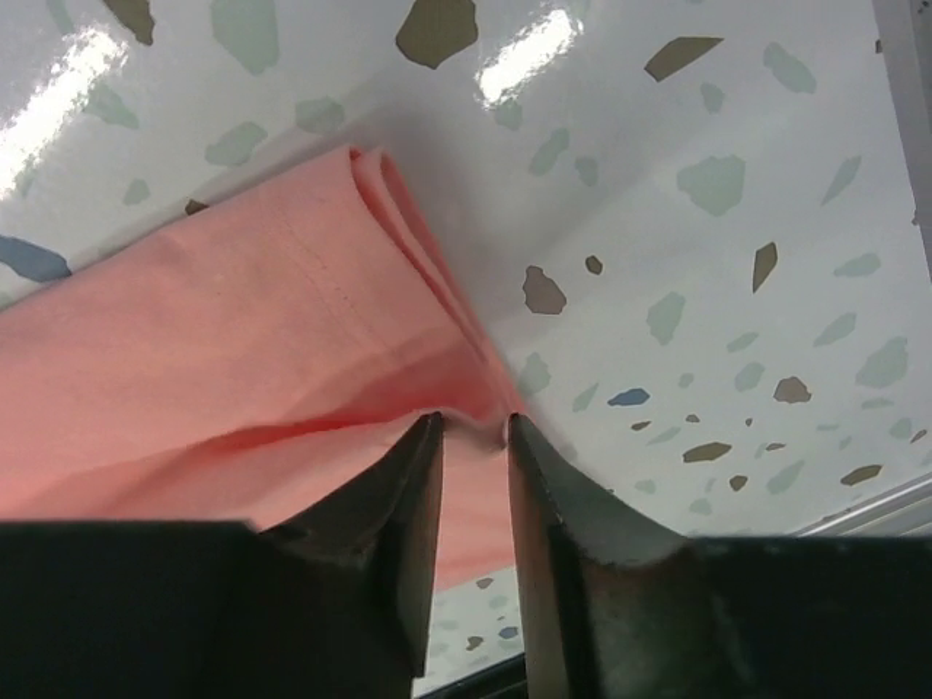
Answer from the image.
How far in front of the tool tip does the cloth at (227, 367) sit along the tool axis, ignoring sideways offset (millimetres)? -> 29 millimetres
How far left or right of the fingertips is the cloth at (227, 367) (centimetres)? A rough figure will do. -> left: 8 centimetres
